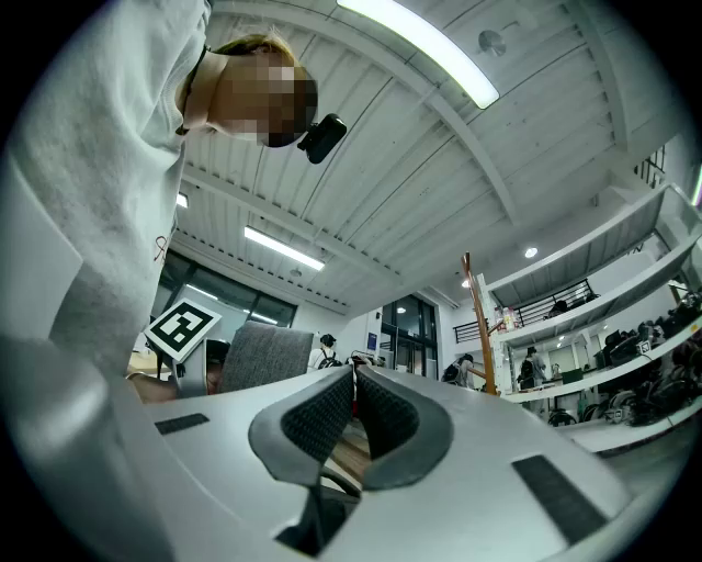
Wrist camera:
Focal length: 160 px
(1) Range to the spot at pixel (354,329)? I need it in feet.
Solution: ~13.6 ft.
(2) closer to camera: the spot at pixel (292,218) or the spot at pixel (233,234)?
Solution: The spot at pixel (292,218).
(3) Do you think the spot at pixel (212,200) or the spot at pixel (219,184) is closer to the camera?
Solution: The spot at pixel (219,184).
(4) Tell me the distance from the viewpoint to the spot at pixel (411,218). I need it in feet.
Solution: ~6.2 ft.
(5) Taking 2 ft as the threshold, is the spot at pixel (484,209) beyond it from the camera? Reply YES or NO.
Solution: YES.
